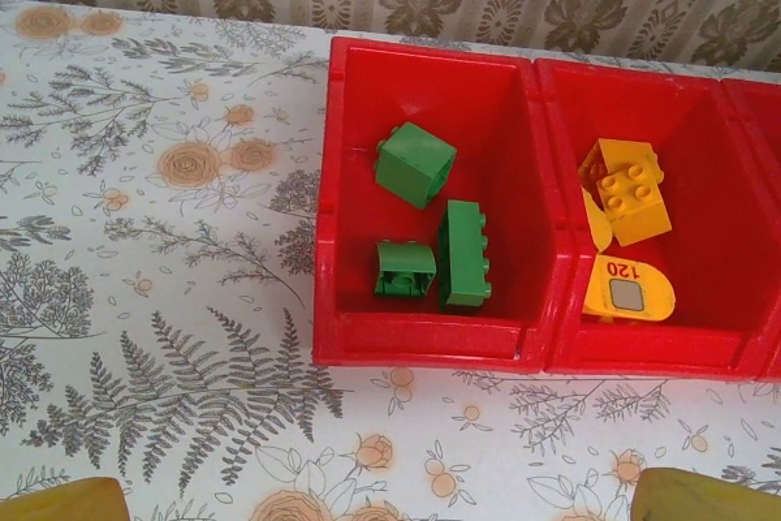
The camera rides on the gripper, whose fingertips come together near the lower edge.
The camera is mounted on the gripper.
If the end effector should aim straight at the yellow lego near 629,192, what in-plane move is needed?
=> right: 158 millimetres, up: 4 millimetres
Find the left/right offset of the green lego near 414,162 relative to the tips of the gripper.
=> right: 25 millimetres
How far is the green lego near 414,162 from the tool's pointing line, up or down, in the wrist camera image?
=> up: 19 millimetres
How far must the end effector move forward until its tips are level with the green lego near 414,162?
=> 252 millimetres
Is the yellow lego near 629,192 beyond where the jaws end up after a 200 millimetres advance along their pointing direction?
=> yes
